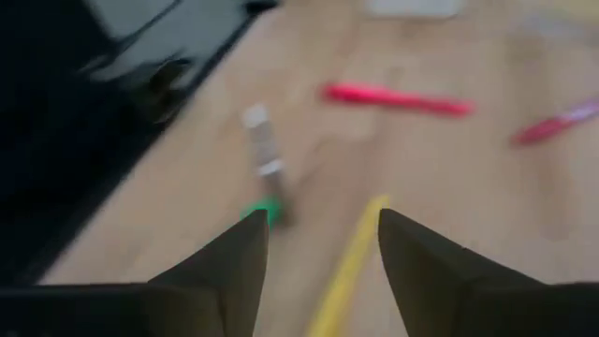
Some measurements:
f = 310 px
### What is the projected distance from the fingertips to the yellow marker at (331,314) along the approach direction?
4.0 cm

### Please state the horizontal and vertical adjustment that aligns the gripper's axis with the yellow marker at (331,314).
1.0 cm right / 8.4 cm down

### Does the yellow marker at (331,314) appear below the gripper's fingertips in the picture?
yes

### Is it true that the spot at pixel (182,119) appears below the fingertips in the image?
no

